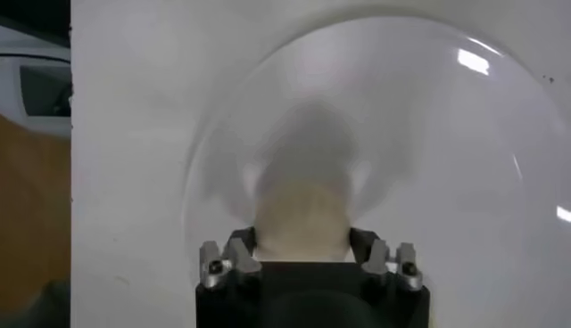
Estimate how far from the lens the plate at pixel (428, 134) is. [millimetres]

The range from the camera to the plate at pixel (428, 134) is 235 millimetres.

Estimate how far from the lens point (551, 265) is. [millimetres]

The range from the camera to point (551, 265) is 233 millimetres.

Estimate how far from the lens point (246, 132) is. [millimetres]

The range from the camera to point (246, 132) is 222 millimetres.

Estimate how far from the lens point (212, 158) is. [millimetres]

The range from the camera to point (212, 158) is 222 millimetres.

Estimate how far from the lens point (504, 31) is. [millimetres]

The range from the camera to point (504, 31) is 237 millimetres.

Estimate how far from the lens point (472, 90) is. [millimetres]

The range from the camera to point (472, 90) is 222 millimetres.

